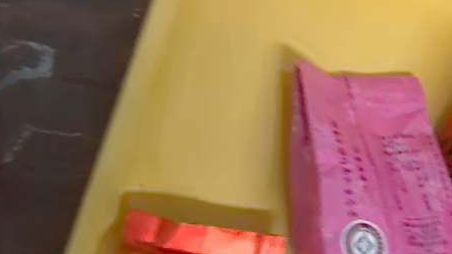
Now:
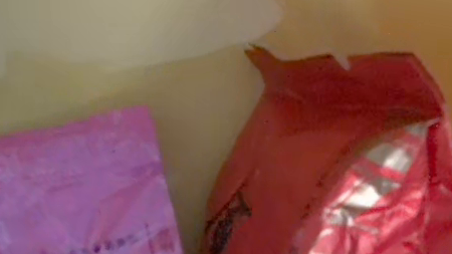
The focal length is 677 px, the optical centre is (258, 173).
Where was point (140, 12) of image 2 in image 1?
[416, 32]
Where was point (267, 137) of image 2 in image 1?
out of view
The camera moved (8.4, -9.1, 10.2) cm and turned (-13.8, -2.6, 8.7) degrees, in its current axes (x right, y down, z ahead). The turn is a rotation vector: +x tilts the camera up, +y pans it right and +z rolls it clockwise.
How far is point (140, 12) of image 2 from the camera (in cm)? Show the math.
Same point in image 1: (416, 32)
Lens distortion: small, but non-square pixels can throw off triangulation
Depth ≈ 13.7 cm
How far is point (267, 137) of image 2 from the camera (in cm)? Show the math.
Same point in image 1: out of view, so can't triangulate
Depth ≈ 13.1 cm
